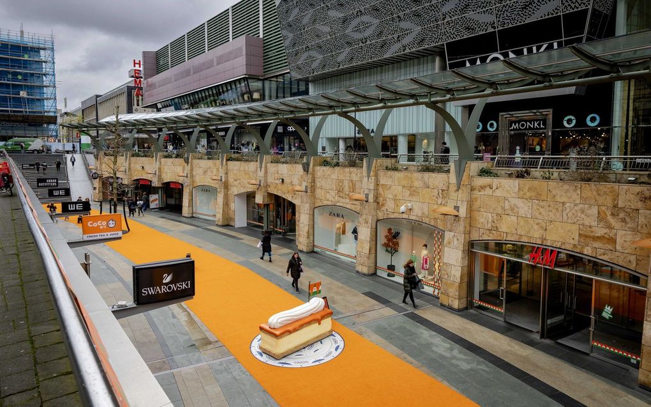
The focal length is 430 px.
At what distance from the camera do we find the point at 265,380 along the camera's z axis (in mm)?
10016

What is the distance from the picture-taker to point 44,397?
269cm

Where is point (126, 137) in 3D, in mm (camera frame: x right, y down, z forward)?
(-36016, -12025, 78000)

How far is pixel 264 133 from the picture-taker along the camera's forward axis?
50562mm

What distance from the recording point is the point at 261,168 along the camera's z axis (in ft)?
91.4

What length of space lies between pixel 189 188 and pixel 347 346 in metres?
26.9

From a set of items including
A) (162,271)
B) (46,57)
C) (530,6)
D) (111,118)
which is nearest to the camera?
(162,271)

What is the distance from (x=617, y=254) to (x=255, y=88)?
135 feet

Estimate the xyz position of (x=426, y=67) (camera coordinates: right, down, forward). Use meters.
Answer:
(6.88, -9.25, 29.28)

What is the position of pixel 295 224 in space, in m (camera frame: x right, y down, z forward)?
(-2.03, 1.41, 28.86)

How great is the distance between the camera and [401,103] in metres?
16.5

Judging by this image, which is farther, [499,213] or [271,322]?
[499,213]

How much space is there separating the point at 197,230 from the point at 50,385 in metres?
27.8

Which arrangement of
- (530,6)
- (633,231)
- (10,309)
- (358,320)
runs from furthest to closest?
(530,6), (358,320), (633,231), (10,309)

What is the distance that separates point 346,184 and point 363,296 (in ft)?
21.4

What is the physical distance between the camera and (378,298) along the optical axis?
639 inches

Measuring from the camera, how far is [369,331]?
1308cm

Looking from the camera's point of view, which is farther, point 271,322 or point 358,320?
point 358,320

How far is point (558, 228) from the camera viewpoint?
494 inches

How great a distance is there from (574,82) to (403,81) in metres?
4.93

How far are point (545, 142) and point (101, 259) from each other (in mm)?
24196

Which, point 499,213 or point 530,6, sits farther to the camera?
point 530,6

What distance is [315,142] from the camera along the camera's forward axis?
2427cm
